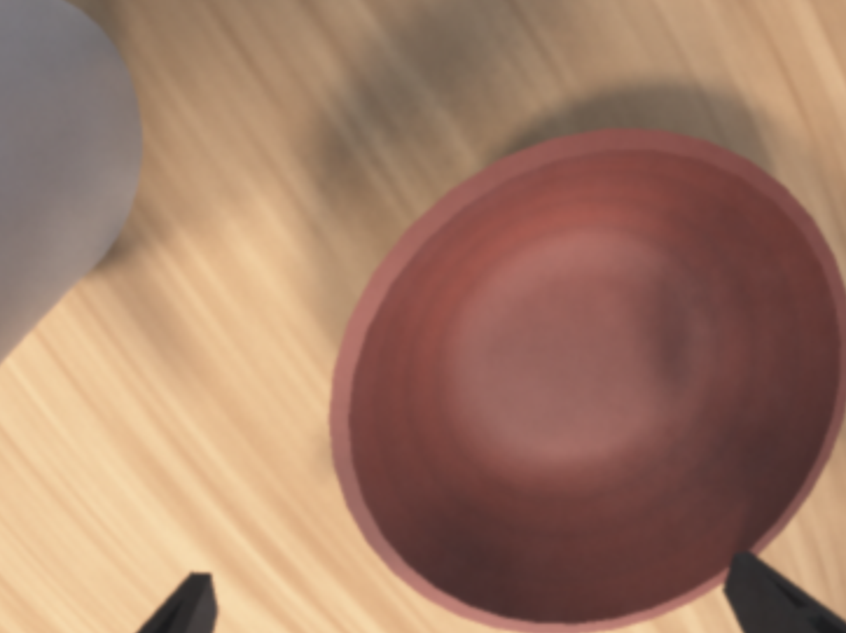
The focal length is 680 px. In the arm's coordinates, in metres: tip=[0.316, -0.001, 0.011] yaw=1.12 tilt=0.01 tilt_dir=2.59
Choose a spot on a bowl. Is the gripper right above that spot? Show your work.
Bowl: at (592, 381)
Going straight down, the gripper lands at: (471, 527)
Error right in the picture ~ 0.024 m
Error up in the picture ~ 0.025 m
Picture right, in the arm's axes = (cos(yaw), sin(yaw)) = (cos(1.12), sin(1.12)) = (0.436, 0.900)
Picture up, in the arm's axes = (-sin(yaw), cos(yaw)) = (-0.900, 0.436)
Move = error right * picture right + error up * picture up = 0.024 * (0.436, 0.900) + 0.025 * (-0.900, 0.436) = (-0.012, 0.033) m
New position = tip + move = (0.316, -0.001) + (-0.012, 0.033) = (0.304, 0.032) m
Distance to move = sqrt((-0.012)**2 + 0.033**2) = 0.035 m
Lined up (within 0.02 m)? 0.035 >= 0.02, so no
